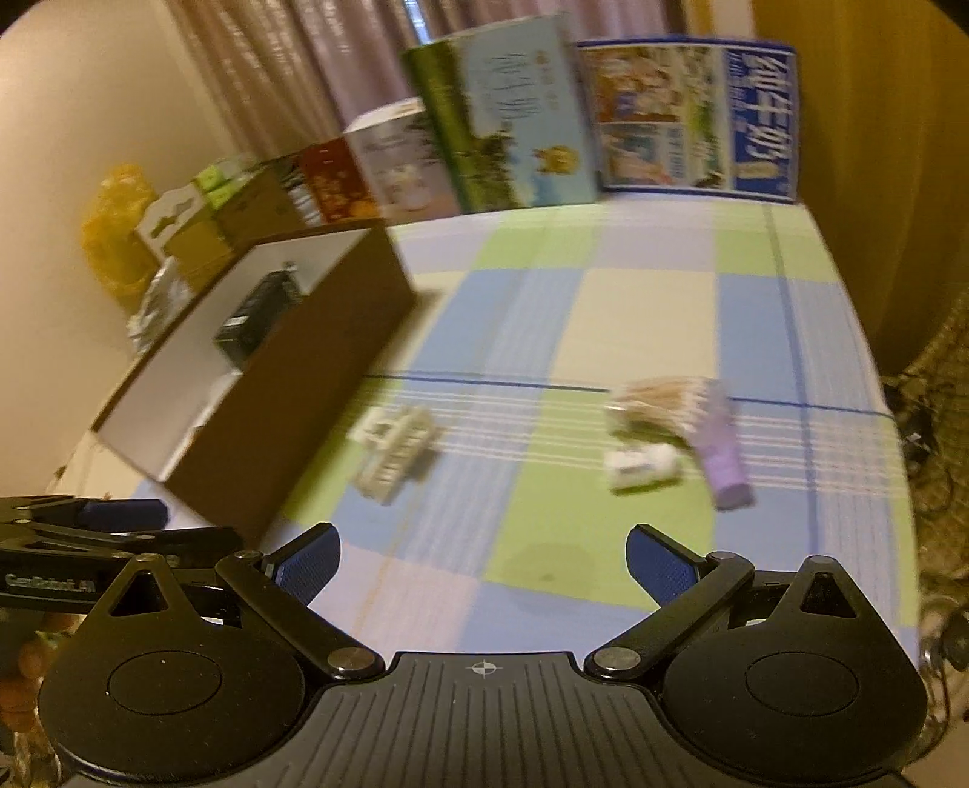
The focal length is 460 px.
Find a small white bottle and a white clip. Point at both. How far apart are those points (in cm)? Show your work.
Small white bottle: at (642, 467), depth ≈ 29.1 cm
White clip: at (397, 452), depth ≈ 35.3 cm
Offset in the image plane ≈ 17.5 cm
Depth offset = 35.3 - 29.1 = 6.2 cm
Straight-line distance = √(offset in the image plane² + depth offset²) = √(17.5² + 6.2²) = 18.6 cm
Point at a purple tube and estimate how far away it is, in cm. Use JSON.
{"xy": [724, 467], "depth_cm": 26.7}
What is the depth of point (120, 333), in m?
1.350
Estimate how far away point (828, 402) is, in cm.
29.2
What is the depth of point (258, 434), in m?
0.348
